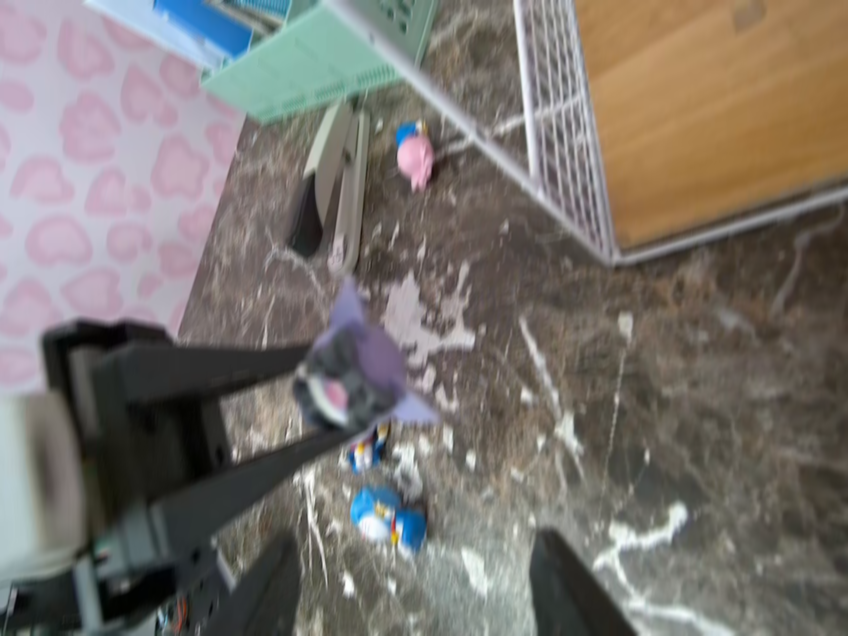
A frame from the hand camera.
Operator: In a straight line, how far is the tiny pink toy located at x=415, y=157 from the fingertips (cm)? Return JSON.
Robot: {"result_cm": 26.9}
